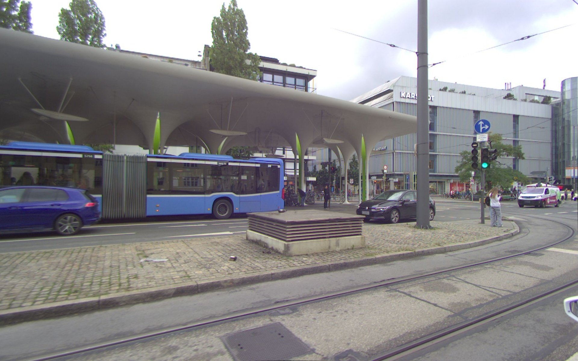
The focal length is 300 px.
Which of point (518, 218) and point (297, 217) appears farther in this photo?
point (518, 218)

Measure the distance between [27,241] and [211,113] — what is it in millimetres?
15364

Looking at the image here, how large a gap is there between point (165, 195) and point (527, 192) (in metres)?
31.6

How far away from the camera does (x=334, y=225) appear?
22.1ft

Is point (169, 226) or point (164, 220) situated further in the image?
point (164, 220)

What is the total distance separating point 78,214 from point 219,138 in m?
16.2

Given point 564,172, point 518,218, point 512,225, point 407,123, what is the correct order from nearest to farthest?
point 512,225
point 518,218
point 407,123
point 564,172

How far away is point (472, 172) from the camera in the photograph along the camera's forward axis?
3766cm

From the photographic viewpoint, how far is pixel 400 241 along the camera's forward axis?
719 centimetres

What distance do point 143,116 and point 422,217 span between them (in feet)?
52.6

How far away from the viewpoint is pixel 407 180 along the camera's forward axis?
52.5m

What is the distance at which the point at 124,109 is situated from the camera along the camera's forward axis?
17.5 meters

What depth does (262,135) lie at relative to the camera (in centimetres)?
3198

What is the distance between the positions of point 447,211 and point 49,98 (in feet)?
84.0

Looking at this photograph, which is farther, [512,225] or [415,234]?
[512,225]

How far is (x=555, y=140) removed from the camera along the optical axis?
233ft

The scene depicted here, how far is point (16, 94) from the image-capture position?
16.9 metres

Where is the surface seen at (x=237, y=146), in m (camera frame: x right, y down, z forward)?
(-7.35, -4.78, 40.56)

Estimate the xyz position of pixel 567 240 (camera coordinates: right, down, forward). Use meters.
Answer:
(7.60, 1.53, 8.18)

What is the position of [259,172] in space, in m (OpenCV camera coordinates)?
(-1.90, -0.58, 17.94)

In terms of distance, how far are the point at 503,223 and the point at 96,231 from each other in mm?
14732

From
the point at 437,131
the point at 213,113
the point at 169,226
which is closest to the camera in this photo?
the point at 169,226

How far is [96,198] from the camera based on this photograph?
9.19m
